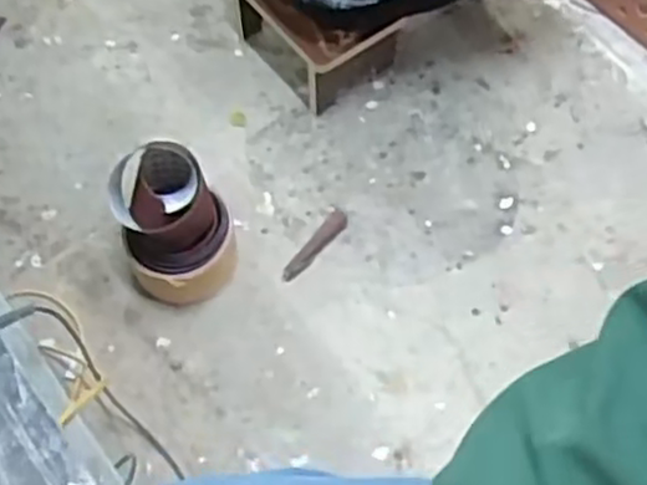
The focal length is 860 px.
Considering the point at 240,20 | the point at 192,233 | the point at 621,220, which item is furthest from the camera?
the point at 240,20

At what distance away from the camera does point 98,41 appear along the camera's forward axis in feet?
5.468

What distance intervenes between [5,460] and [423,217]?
1.042 meters

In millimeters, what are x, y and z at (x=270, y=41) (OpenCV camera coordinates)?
(-104, -395, 1697)

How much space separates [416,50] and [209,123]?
0.414m

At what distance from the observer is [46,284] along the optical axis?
1.451m

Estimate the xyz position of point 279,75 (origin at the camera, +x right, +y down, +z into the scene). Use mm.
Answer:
(-84, -317, 1632)

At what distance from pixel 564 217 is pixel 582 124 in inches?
8.30

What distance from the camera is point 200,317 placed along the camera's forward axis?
1407mm

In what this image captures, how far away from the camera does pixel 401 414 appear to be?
1.334 metres

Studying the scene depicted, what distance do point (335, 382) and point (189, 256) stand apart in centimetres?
30.4

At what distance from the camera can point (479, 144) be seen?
1.583 metres

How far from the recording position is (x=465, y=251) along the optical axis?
146.9 centimetres

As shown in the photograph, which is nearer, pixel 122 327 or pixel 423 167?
pixel 122 327

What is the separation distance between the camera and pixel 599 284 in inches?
56.87

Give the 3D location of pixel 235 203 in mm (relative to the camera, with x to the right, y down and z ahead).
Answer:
(-150, -67, 1474)

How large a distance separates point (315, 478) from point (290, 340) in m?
0.834

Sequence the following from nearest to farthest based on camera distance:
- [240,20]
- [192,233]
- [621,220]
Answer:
[192,233] → [621,220] → [240,20]

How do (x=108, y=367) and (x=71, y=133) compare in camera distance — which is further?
(x=71, y=133)

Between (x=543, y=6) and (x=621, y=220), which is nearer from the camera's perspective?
(x=621, y=220)

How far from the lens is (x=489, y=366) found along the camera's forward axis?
4.521ft

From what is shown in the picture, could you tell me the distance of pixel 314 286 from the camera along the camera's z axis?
1452mm

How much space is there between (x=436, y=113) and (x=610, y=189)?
343mm
